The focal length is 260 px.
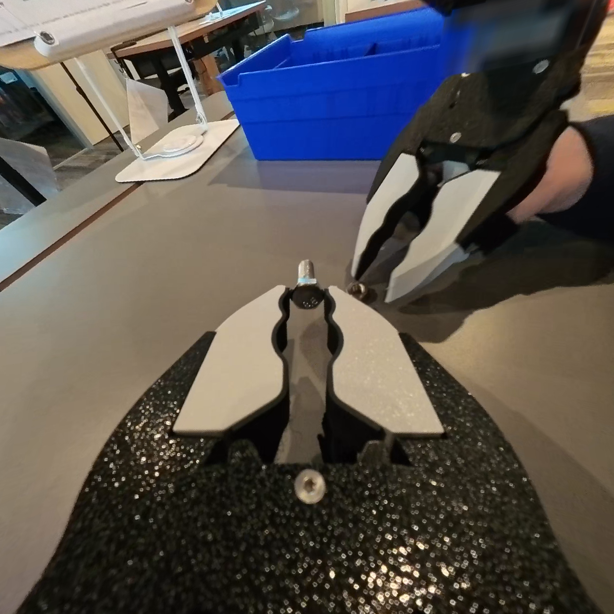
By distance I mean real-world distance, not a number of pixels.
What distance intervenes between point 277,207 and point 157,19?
328 millimetres

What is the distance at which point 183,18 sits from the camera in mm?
372

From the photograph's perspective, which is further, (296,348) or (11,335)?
(11,335)

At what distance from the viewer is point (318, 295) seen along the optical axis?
13.7cm

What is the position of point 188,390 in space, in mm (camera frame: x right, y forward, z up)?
(-33, 73, -24)

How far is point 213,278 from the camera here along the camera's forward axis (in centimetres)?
25.1

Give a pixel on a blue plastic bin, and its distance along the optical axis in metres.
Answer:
[332,109], 0.297 metres

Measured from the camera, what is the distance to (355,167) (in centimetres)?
33.1

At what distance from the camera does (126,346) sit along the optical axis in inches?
8.55

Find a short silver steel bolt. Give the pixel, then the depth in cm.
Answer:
(306,280), 13.5 cm

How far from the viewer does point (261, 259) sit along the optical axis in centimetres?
25.5

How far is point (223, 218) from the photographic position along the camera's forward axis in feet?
1.026

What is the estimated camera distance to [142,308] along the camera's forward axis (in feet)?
0.795

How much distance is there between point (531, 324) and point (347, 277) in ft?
0.421

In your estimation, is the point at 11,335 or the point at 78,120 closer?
the point at 11,335

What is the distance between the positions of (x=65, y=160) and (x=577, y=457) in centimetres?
451.1

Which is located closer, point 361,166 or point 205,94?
point 361,166

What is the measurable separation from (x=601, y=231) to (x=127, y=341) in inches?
14.65

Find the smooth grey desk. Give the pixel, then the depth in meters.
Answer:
(166, 265), 0.276 meters

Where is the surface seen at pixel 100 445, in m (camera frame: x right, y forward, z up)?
(-0.136, 0.170, -0.091)

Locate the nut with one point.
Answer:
(357, 289)
